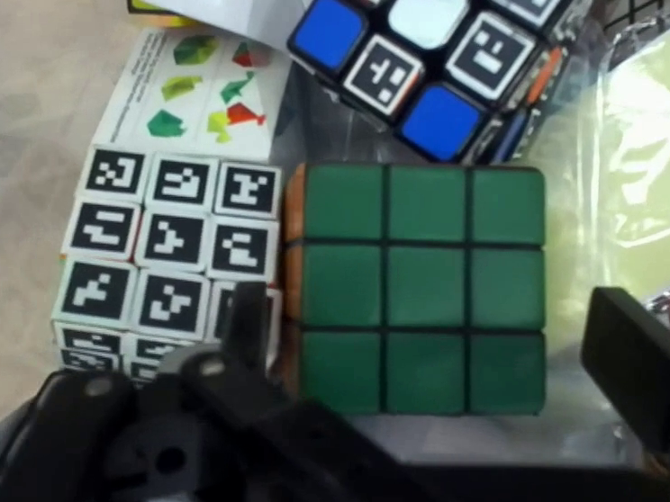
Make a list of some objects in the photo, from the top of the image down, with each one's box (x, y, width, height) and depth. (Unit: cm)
- clear plastic bag: [270, 63, 152, 112]; 20.1 cm
- white marker cube: [78, 147, 71, 56]; 18.8 cm
- white marker cube: [145, 154, 73, 58]; 18.2 cm
- white marker cube: [213, 162, 69, 58]; 17.8 cm
- green puzzle cube: [285, 164, 261, 251]; 14.1 cm
- white marker cube: [62, 195, 79, 66]; 17.8 cm
- white marker cube: [135, 207, 78, 66]; 17.3 cm
- white marker cube: [206, 216, 73, 67]; 16.9 cm
- white marker cube: [51, 257, 87, 72]; 17.0 cm
- white marker cube: [133, 269, 78, 74]; 16.5 cm

